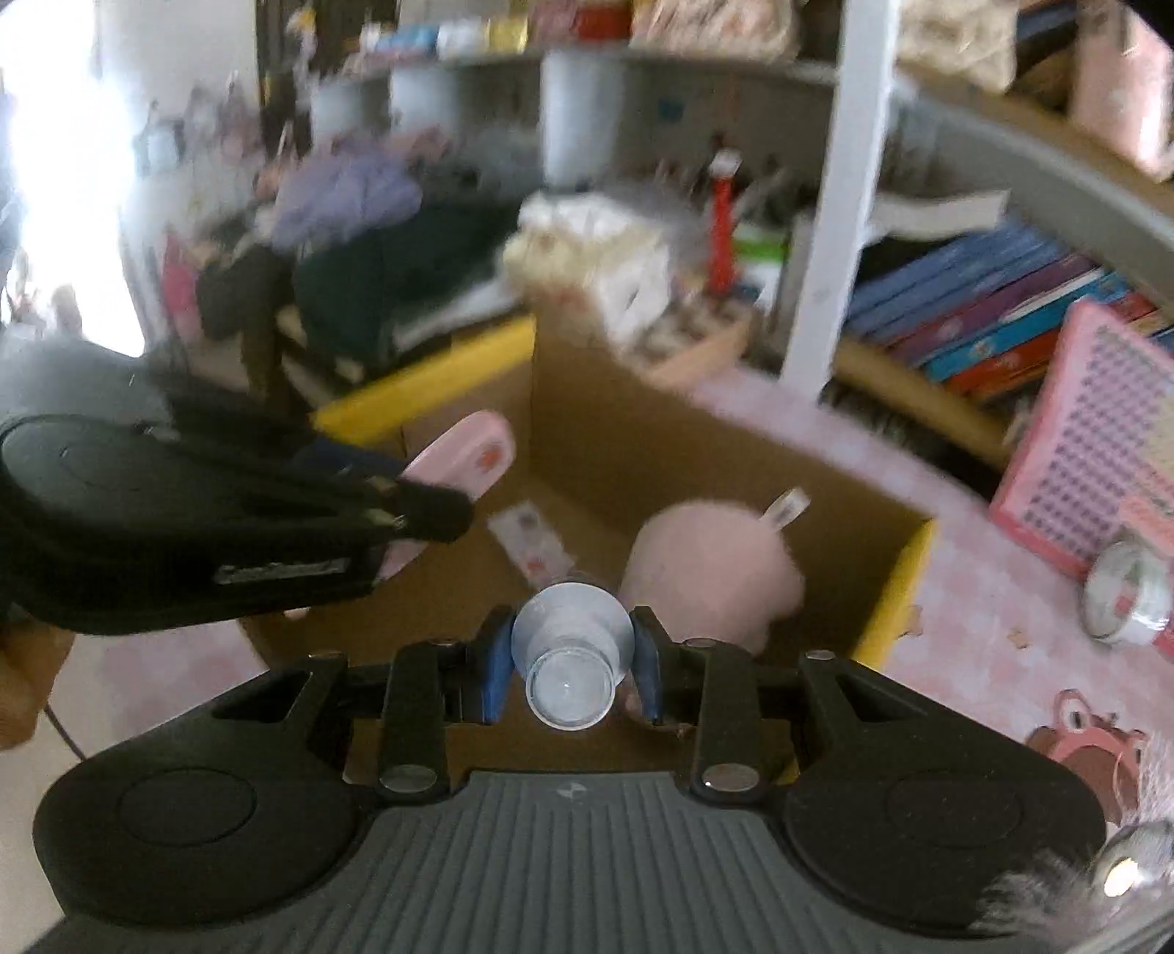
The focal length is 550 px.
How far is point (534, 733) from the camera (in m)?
0.241
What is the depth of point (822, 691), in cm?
7.5
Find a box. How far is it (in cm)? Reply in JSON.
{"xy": [624, 441], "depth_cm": 30.0}
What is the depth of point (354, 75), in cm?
81.4
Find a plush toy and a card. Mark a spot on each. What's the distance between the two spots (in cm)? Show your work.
Plush toy: at (712, 573), depth ≈ 22.5 cm
Card: at (533, 540), depth ≈ 31.6 cm
Offset in the image plane ≈ 8.2 cm
Depth offset = 31.6 - 22.5 = 9.1 cm
Distance = sqrt(offset in the image plane^2 + depth offset^2) = sqrt(8.2^2 + 9.1^2) = 12.2 cm
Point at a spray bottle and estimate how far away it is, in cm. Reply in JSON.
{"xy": [573, 661], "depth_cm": 11.4}
